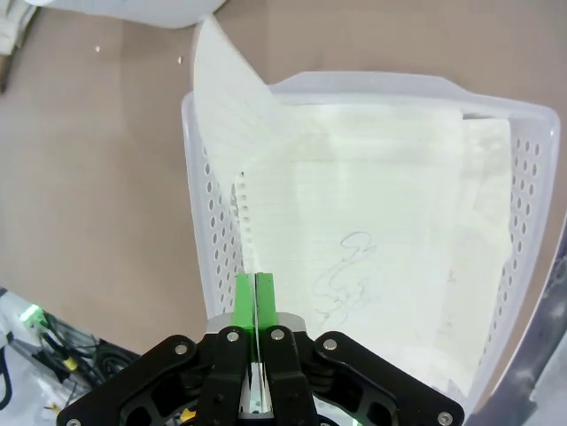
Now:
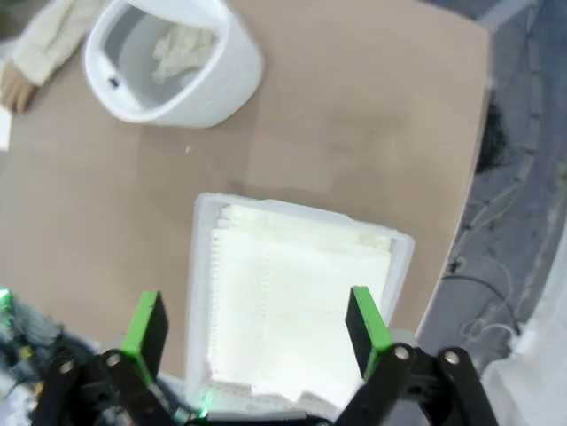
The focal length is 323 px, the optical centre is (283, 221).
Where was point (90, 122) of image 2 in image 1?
[65, 71]
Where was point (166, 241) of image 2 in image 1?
[174, 197]
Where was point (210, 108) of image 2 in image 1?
out of view
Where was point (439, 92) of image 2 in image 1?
out of view
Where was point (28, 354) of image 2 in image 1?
[73, 366]
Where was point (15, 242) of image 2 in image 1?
[20, 243]
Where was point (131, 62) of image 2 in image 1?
out of view
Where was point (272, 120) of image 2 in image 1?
out of view
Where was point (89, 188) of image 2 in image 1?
[75, 152]
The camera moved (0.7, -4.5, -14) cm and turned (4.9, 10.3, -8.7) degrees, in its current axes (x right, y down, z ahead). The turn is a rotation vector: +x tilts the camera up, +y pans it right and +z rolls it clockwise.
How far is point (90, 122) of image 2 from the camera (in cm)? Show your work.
In image 1: (65, 71)
Lens distortion: too large to triangulate
Depth by eye ~ 38.1 cm
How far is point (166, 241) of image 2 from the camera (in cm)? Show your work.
In image 1: (174, 197)
Lens distortion: too large to triangulate
Depth by eye ~ 40.4 cm
